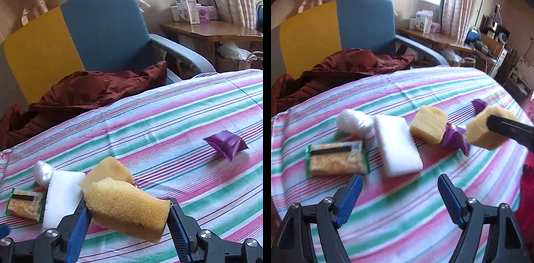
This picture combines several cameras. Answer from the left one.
Could you check if the striped cloth @ (x=223, y=184) is closer to the camera than 270 mm? Write 1 for yes and 0 for no.

1

ok so the maroon garment @ (x=80, y=95) and the spot at pixel (x=88, y=46), which one is further away from the camera in this shot

The spot at pixel (x=88, y=46)

Depth difference? the spot at pixel (x=143, y=30) vs. the spot at pixel (x=85, y=164).

Around 471 mm

What distance separates the spot at pixel (x=108, y=105) from the camera?

Around 396 mm

The spot at pixel (x=63, y=142) is how far from the camera?

Around 342 mm

I'm trying to figure out if the spot at pixel (x=141, y=53) or the spot at pixel (x=58, y=147) is closer to the camera. Which?

The spot at pixel (x=58, y=147)

